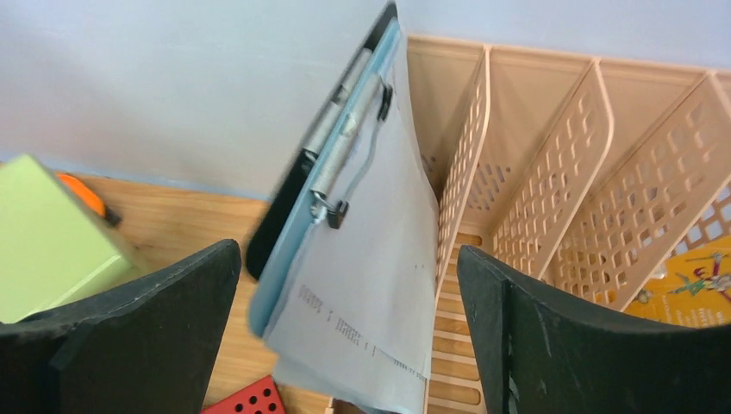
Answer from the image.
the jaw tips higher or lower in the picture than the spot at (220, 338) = higher
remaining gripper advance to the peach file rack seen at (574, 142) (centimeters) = 14.2
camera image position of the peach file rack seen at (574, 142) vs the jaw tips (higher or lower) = higher
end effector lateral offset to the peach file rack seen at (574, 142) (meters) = right by 0.173
